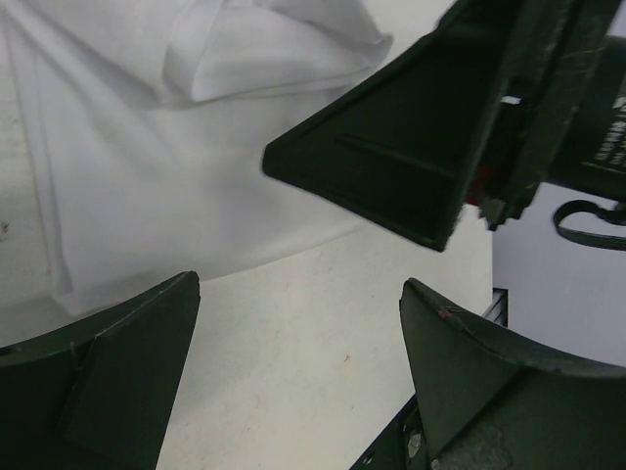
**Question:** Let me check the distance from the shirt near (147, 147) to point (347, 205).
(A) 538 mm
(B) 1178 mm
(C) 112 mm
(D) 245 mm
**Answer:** C

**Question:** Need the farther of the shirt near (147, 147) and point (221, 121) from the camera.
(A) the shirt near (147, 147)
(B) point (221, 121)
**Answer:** B

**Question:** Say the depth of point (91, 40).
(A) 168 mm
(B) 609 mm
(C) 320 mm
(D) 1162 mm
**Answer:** A

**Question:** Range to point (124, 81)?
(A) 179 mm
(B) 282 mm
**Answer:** A

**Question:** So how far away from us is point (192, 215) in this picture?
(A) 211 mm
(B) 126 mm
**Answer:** A

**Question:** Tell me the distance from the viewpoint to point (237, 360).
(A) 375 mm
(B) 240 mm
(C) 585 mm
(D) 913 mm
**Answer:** B

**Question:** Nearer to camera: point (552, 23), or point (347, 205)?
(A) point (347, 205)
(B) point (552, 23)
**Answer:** B

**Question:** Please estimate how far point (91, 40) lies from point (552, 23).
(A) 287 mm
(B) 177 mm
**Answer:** B

